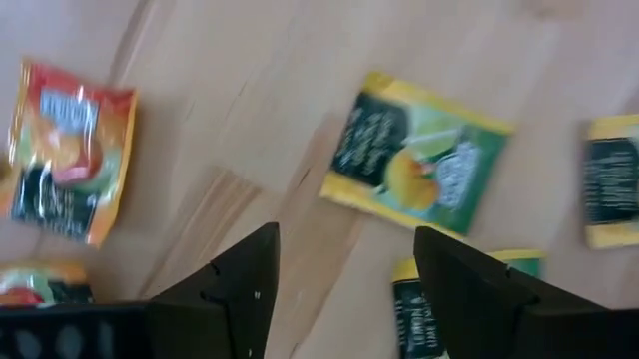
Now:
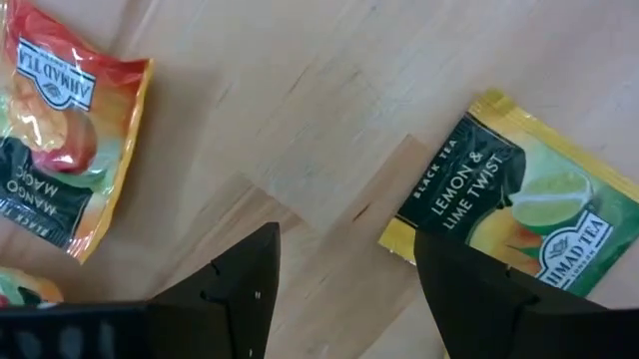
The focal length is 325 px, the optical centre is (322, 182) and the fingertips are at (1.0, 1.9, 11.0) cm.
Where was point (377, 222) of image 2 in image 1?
[318, 178]
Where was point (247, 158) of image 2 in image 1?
[215, 150]
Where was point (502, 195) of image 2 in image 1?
[398, 141]
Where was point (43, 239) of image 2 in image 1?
[65, 238]
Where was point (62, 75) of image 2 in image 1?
[73, 110]
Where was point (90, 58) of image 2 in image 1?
[93, 94]
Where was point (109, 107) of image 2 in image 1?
[109, 127]
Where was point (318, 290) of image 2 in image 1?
[286, 243]
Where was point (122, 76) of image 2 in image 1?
[117, 104]
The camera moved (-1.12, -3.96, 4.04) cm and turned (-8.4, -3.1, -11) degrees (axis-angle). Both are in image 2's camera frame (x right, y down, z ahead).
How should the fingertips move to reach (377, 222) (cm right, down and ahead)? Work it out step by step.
Same point in image 1: (318, 178)
Lens distortion: small
Without the rotation = (318, 178) rotated by (8.4, 3.1, 11) degrees = (341, 131)
Shift in y = 131 - 222 = -91 px
Pixels from centre = 131 - 182 = -51 px
Depth = (focal length * move down - pixels from centre * move ahead) / shift = (325 * (-3.96) - (-51) * 4.04) / (-91) = (-1287 - (-206.04)) / (-91) = -1080.96 / (-91) = 11.9 cm
Right of the camera = (x - centre x) * depth / focal length = (377 - 322) * 11.9 / 325 = 2.0 cm
Down from the camera = (y - centre y) * depth / focal length = (222 - 182) * 11.9 / 325 = 1.5 cm
Offset = (right, down, depth) - fingertips = (2.0, 1.5, 11.9) - (1.0, 1.9, 11.0) = (1.0, -0.4, 0.9) cm
Would the fingertips close on that exact spot? maybe
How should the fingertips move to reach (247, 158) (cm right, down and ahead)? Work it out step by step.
Same point in image 1: (215, 150)
Lens distortion: small
Without the rotation = (215, 150) rotated by (8.4, 3.1, 11) degrees = (244, 83)
Shift in y = 83 - 158 = -75 px
Pixels from centre = 83 - 182 = -99 px
Depth = (focal length * move down - pixels from centre * move ahead) / shift = (325 * (-3.96) - (-99) * 4.04) / (-75) = (-1287 - (-399.96)) / (-75) = -887.04 / (-75) = 11.8 cm
Right of the camera = (x - centre x) * depth / focal length = (247 - 322) * 11.8 / 325 = -2.7 cm
Down from the camera = (y - centre y) * depth / focal length = (158 - 182) * 11.8 / 325 = -0.9 cm
Offset = (right, down, depth) - fingertips = (-2.7, -0.9, 11.8) - (1.0, 1.9, 11.0) = (-3.7, -2.8, 0.8) cm
Would the fingertips close on that exact spot? no
